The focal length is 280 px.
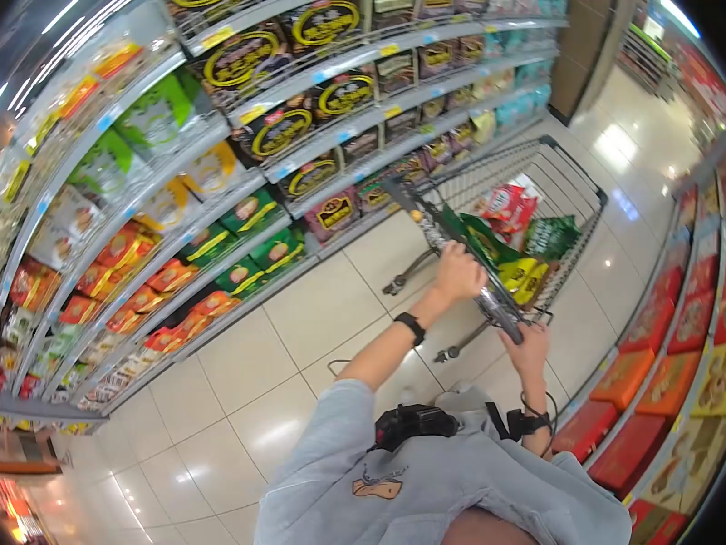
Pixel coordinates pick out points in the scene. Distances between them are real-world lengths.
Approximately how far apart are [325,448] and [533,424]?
377mm

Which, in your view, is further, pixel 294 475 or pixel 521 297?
pixel 521 297

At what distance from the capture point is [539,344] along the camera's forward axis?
0.460 metres

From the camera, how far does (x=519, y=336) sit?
480mm

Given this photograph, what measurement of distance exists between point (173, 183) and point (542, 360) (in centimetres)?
122.7

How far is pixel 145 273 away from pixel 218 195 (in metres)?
0.507

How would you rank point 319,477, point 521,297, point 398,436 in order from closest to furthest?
point 319,477 < point 398,436 < point 521,297

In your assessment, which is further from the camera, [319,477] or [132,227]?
[132,227]

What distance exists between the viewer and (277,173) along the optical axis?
100.4cm

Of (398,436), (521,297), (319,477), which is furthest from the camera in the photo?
(521,297)

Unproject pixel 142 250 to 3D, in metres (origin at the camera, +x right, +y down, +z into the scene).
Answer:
(-0.896, -0.095, 0.879)

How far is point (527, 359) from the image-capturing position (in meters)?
0.458

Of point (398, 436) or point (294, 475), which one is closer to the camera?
point (294, 475)

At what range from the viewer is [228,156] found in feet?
2.793

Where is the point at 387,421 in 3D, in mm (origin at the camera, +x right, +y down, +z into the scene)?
(59, 340, 578)

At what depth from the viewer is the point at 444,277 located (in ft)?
1.732

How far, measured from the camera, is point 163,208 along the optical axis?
862 mm

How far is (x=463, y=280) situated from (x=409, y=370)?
1.066 meters

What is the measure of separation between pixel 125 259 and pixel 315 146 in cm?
92.1

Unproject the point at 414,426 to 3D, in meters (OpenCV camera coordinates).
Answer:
(0.118, 0.336, 0.541)

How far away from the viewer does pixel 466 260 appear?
53.0cm

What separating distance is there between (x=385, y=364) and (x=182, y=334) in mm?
1432

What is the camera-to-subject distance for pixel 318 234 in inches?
57.01
